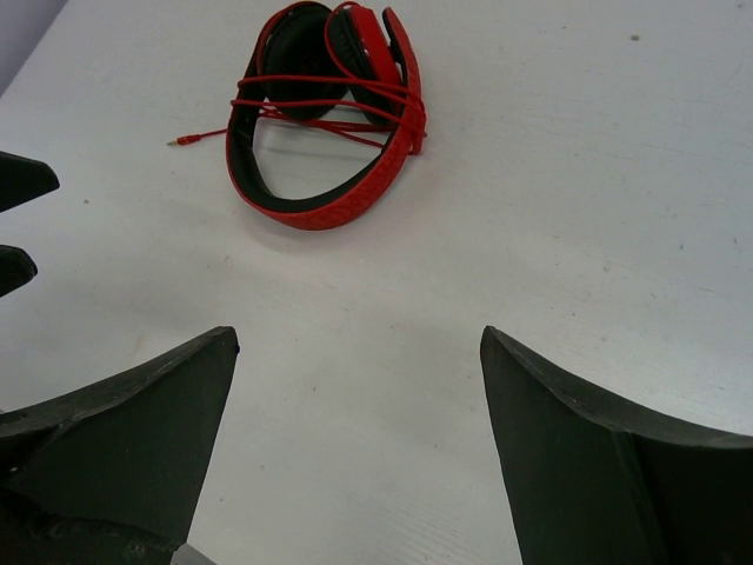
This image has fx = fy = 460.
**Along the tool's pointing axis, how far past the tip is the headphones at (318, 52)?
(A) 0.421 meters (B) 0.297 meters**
B

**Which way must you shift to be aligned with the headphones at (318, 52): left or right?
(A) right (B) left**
B

